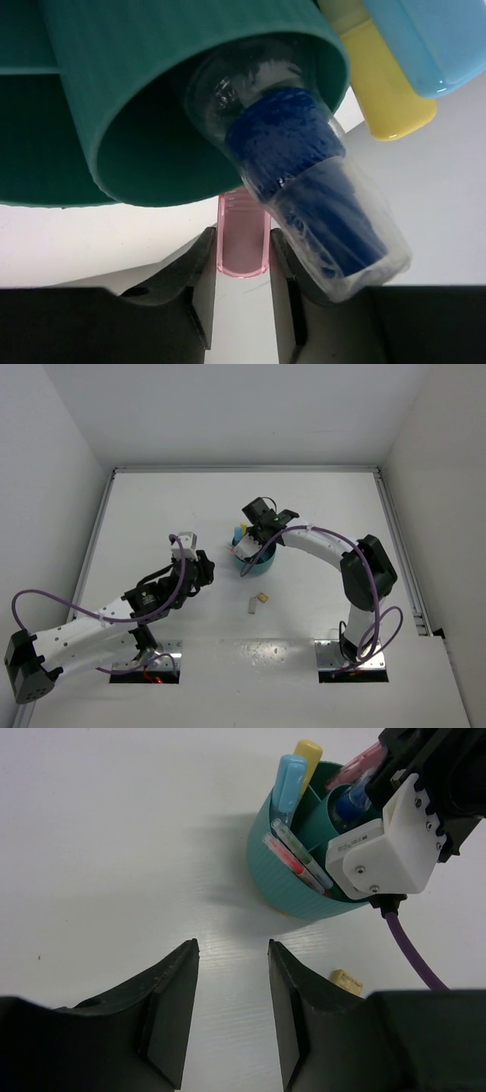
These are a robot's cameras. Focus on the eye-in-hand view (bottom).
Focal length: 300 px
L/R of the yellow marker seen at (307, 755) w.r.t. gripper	Right
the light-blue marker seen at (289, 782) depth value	24.7 centimetres
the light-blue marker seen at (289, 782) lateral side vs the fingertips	Right
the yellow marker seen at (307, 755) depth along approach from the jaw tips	18.0 centimetres
